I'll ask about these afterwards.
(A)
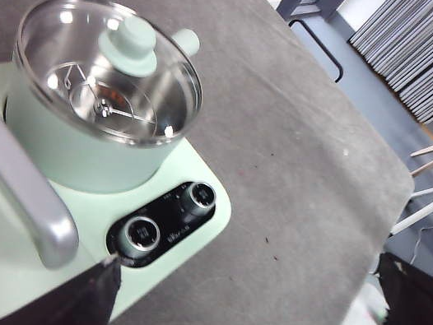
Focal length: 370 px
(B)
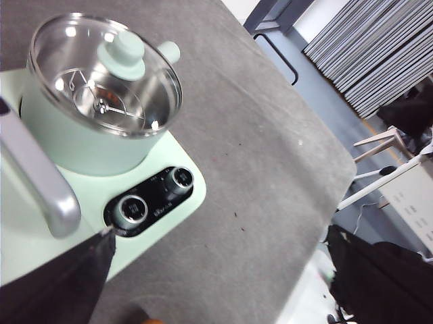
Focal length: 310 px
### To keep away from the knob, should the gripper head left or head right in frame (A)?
right

